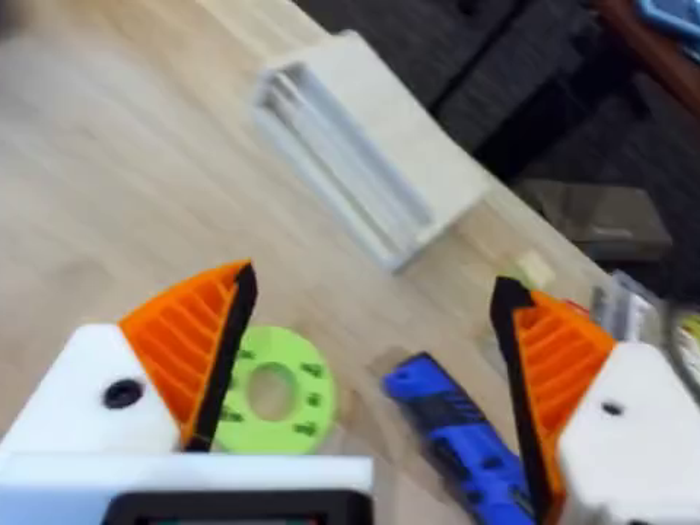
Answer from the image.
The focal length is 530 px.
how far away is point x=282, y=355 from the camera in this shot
~35.9 centimetres

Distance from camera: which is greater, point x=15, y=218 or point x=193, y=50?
point x=193, y=50

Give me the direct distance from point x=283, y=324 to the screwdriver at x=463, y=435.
~14.9 centimetres

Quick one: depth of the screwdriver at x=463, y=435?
~37.3 centimetres

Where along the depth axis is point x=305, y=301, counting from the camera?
~40.5 centimetres

